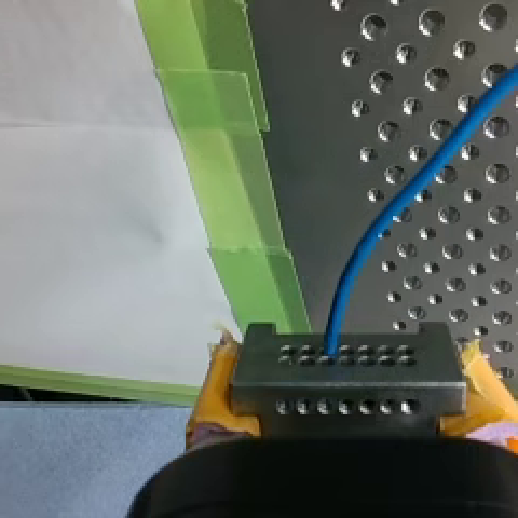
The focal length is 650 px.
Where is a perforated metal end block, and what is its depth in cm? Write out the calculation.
Pixel: (378, 391)
Edge pixels: (234, 379), (462, 379)
Size in the image = 462 - 234 = 228 px
Real size ≈ 3.8 cm
Distance from the camera = focal length × real size / size in the image = 650 × 3.8 / 228 = 10.8 cm
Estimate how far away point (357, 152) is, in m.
0.264
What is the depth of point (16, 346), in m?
0.460
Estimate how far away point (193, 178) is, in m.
0.298
